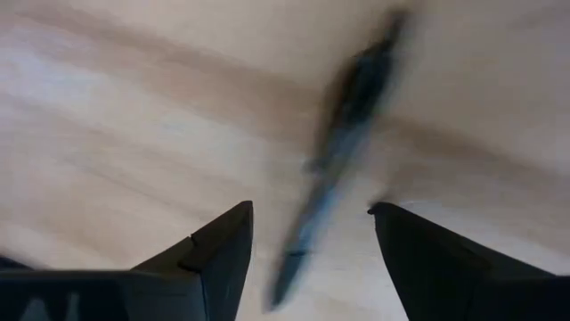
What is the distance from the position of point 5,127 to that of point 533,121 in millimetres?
215

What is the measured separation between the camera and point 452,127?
9.6 cm

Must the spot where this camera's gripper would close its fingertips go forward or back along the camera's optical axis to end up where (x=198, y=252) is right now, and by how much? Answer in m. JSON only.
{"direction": "back", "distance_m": 0.045}

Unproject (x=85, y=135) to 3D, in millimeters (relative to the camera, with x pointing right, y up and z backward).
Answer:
(-90, 12, -127)

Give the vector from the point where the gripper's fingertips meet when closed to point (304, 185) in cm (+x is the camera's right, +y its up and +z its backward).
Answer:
(-0.3, 0.9, -0.7)

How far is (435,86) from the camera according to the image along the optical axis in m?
0.092

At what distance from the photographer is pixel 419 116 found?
3.80 inches

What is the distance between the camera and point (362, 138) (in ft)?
0.340

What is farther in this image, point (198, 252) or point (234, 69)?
point (234, 69)

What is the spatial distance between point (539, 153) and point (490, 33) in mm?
44

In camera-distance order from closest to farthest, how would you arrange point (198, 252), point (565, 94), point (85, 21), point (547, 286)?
point (547, 286) < point (198, 252) < point (565, 94) < point (85, 21)

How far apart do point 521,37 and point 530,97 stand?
0.062 feet

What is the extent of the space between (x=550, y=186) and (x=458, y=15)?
0.221 feet

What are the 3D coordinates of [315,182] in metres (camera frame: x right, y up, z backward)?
(0.012, -0.008, -0.114)

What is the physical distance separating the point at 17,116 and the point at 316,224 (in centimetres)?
14.5

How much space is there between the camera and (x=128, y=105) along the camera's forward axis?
0.118 m

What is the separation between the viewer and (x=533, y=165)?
96mm

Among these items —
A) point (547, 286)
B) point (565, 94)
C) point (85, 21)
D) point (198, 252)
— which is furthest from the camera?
point (85, 21)

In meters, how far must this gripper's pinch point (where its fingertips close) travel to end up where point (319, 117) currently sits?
0.035

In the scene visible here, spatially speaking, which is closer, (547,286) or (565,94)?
(547,286)

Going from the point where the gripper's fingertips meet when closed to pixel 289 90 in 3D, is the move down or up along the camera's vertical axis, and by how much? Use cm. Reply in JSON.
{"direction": "up", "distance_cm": 4.4}

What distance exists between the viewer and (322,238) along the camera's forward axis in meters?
0.125

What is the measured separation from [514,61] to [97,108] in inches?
6.03

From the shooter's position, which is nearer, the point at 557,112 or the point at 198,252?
the point at 198,252

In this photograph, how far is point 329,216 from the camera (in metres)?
0.119

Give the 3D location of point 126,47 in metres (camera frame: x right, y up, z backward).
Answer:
(-0.061, 0.043, -0.108)

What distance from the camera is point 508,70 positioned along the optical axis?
0.283 feet
